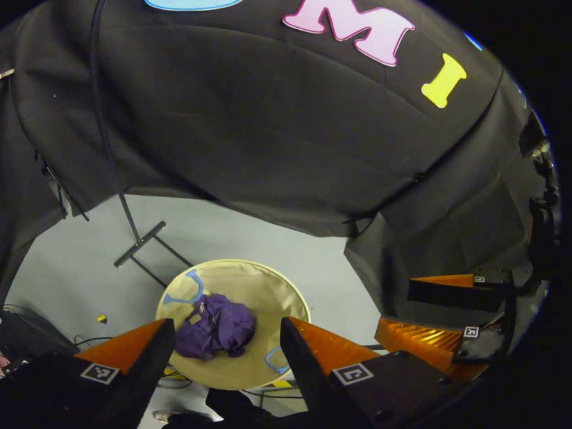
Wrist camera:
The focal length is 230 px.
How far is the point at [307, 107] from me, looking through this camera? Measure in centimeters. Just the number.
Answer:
56.8
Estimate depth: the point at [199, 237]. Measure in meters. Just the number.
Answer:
0.931
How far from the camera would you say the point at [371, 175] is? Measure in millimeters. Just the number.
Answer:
774
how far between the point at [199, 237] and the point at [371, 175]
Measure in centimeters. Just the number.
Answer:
77.2
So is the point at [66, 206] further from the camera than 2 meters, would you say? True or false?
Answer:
false
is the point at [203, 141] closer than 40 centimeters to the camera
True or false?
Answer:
false
